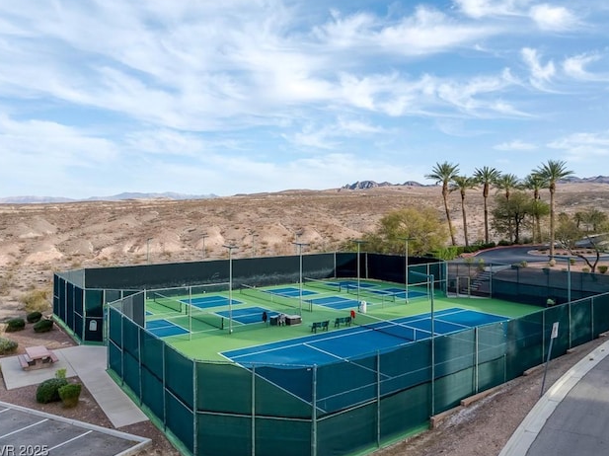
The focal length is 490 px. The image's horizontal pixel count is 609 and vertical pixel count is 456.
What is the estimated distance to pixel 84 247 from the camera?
219 ft

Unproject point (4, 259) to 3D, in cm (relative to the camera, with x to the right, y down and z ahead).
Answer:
(-3625, 377, 5938)

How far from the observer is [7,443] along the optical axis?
14266mm

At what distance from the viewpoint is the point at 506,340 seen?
59.2ft

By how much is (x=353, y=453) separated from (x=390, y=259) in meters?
33.7

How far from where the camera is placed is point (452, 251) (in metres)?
52.3

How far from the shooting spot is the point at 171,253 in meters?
67.3

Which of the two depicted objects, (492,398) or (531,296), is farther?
(531,296)

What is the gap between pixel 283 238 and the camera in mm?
77361

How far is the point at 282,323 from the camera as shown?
29.6m

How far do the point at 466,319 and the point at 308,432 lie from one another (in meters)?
20.9

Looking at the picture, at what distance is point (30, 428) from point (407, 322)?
68.6ft

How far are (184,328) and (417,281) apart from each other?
20.8 m

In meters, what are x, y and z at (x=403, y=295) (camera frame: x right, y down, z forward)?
(8.04, 5.52, 40.23)

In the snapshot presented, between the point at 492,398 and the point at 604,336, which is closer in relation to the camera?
the point at 492,398

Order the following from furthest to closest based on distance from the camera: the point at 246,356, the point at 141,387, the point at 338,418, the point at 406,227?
the point at 406,227, the point at 246,356, the point at 141,387, the point at 338,418

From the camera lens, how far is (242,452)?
12551mm

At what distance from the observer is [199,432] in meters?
12.8

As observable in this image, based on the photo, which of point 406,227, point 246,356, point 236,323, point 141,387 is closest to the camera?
point 141,387

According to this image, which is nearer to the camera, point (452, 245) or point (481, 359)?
point (481, 359)

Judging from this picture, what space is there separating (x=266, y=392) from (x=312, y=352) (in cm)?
1161

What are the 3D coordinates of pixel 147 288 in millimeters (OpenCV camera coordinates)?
(-12195, 4726, 38255)

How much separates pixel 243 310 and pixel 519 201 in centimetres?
4588
